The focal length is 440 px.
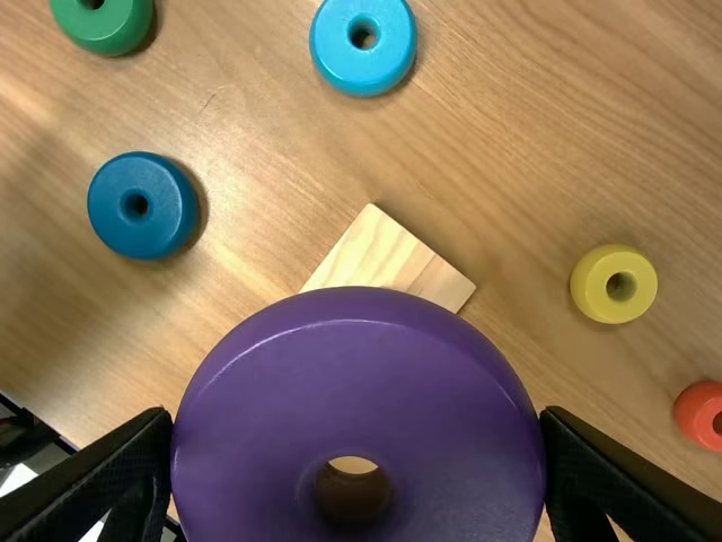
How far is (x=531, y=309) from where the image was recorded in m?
0.28

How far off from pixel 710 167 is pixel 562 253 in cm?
10.2

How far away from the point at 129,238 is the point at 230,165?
0.256ft

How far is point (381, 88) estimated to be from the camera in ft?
0.84

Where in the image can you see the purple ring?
[355, 395]

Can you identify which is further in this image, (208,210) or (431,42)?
(208,210)

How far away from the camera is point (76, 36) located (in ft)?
0.84

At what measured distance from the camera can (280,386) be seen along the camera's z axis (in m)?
0.08

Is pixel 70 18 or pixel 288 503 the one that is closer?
pixel 288 503

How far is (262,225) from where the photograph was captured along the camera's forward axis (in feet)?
0.94

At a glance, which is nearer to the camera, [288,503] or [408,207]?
[288,503]

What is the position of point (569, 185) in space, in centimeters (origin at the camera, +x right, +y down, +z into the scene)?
(13.5, -5.5, 27.3)

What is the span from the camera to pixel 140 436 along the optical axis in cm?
7.7

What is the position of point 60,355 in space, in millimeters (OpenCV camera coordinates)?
(-206, 58, 304)

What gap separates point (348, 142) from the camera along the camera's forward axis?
0.28 m

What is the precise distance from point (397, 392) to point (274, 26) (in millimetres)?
263

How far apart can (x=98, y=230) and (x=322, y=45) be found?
0.18 metres

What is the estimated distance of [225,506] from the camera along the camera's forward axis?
8.4cm
